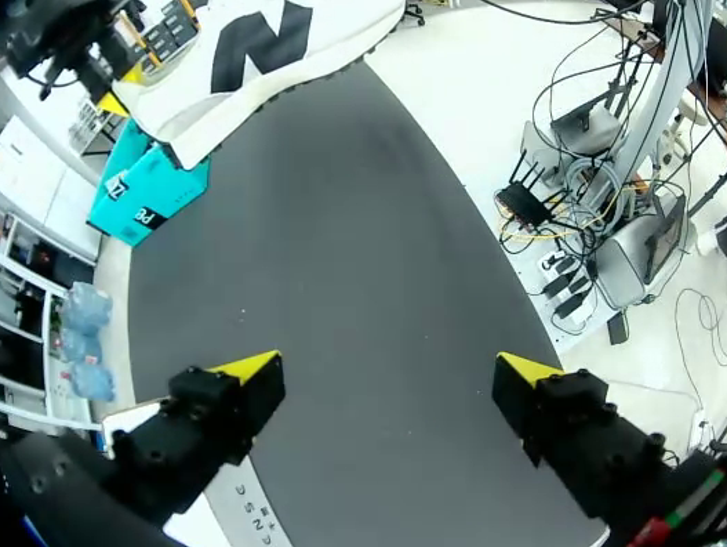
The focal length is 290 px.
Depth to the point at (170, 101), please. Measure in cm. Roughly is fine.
I'd say 17 cm.
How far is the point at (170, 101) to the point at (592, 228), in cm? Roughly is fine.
Just about 115 cm.
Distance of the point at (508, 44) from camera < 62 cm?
no
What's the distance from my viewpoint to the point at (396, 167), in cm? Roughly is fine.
Maybe 40 cm.
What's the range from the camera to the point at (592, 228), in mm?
Approximately 788 mm.
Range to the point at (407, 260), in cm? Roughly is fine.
Looks like 35 cm.
